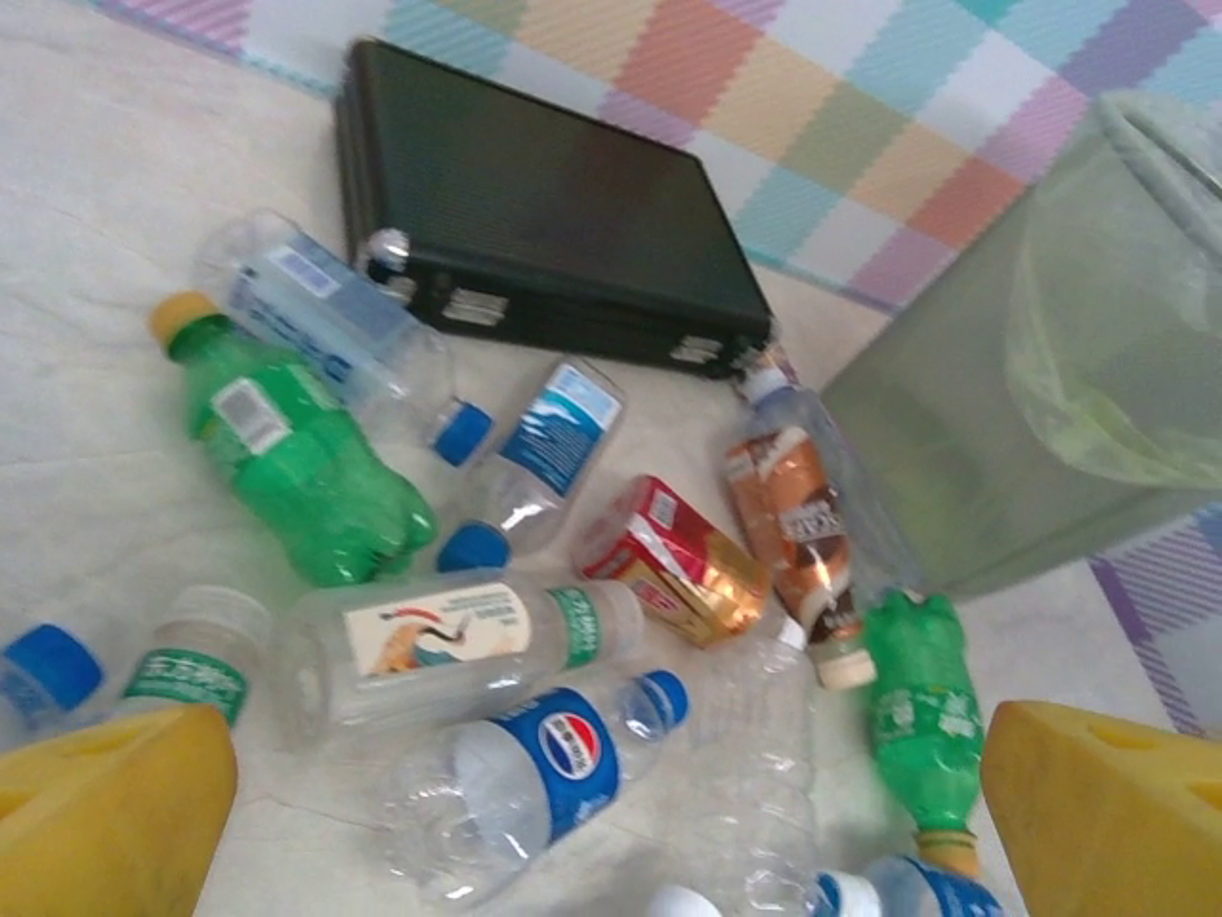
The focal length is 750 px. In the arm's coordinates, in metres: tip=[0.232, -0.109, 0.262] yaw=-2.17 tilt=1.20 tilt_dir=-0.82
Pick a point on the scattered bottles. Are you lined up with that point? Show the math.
Scattered bottles: at (459, 640)
Going straight down, the gripper lands: below the image
Gap right in the image ~ 0.040 m
Gap up in the image ~ 0.103 m
Image right, in the arm's axes = (cos(yaw), sin(yaw)) = (cos(-2.17), sin(-2.17)) = (-0.564, -0.826)
Image up, in the arm's axes = (-sin(yaw), cos(yaw)) = (0.826, -0.564)
Move = gap right * image right + gap up * image up = 0.040 * (-0.564, -0.826) + 0.103 * (0.826, -0.564) = (0.063, -0.091) m
Goal = tip + move = (0.232, -0.109) + (0.063, -0.091) = (0.295, -0.200) m
Distance to move = sqrt(0.063**2 + (-0.091)**2) = 0.111 m
Lined up (within 0.02 m)? 0.111 >= 0.02, so no
